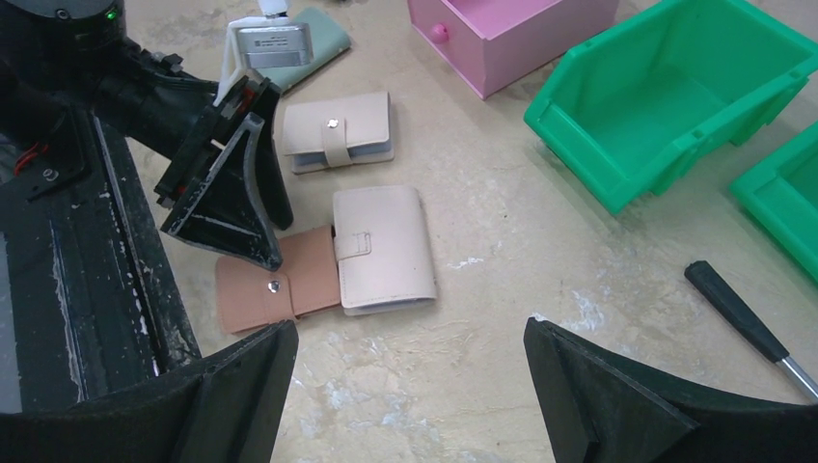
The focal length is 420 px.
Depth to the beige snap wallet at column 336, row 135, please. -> around 40 cm
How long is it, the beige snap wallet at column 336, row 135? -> around 10 cm
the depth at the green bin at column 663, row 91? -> around 40 cm
